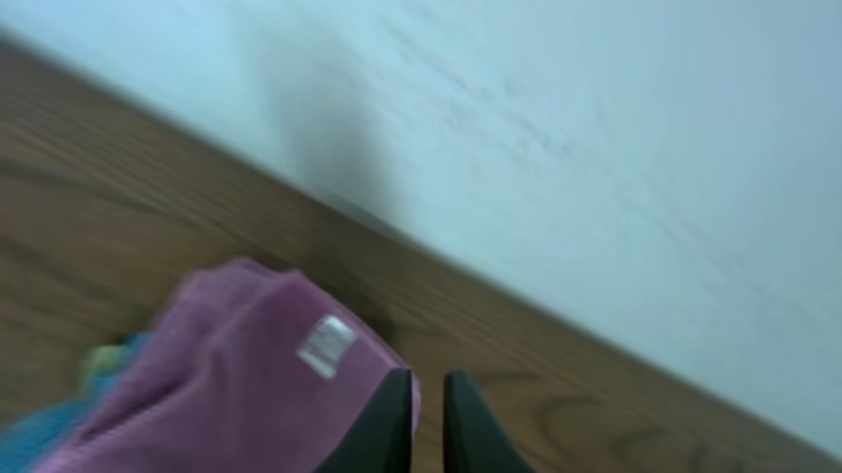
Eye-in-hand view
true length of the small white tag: 1.2 inches.
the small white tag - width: 0.8 inches.
